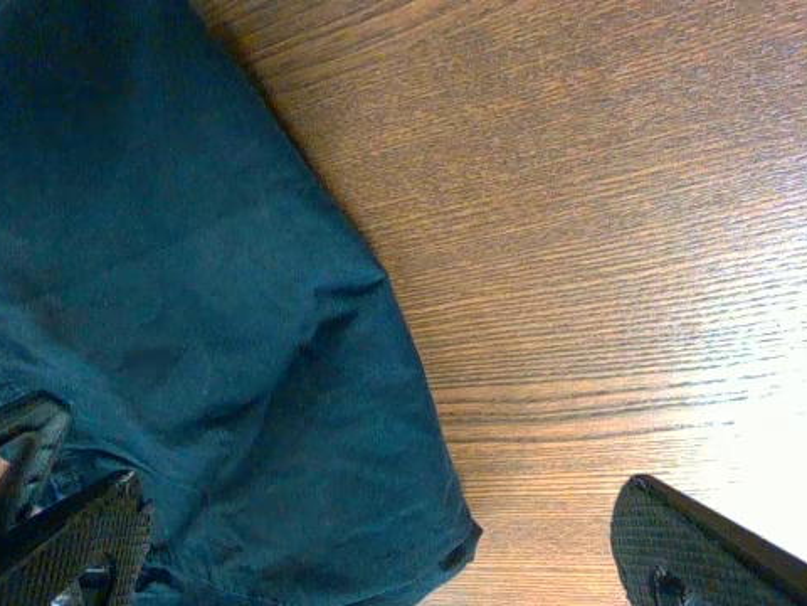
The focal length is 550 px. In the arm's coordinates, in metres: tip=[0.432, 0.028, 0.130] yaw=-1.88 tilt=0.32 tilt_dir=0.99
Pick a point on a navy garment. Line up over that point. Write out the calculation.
Navy garment: at (110, 258)
Going straight down, the gripper lands at: (487, 277)
Offset right in the image ~ -0.162 m
Offset up in the image ~ 0.002 m
Image right, in the arm's axes = (cos(yaw), sin(yaw)) = (cos(-1.88), sin(-1.88)) = (-0.304, -0.953)
Image up, in the arm's axes = (-sin(yaw), cos(yaw)) = (0.953, -0.304)
Move = offset right * image right + offset up * image up = -0.162 * (-0.304, -0.953) + 0.002 * (0.953, -0.304) = (0.051, 0.154) m
Goal = tip + move = (0.432, 0.028) + (0.051, 0.154) = (0.483, 0.182) m
Distance to move = sqrt(0.051**2 + 0.154**2) = 0.162 m
Lined up to begin with (within 0.02 m)? 0.162 >= 0.02, so no
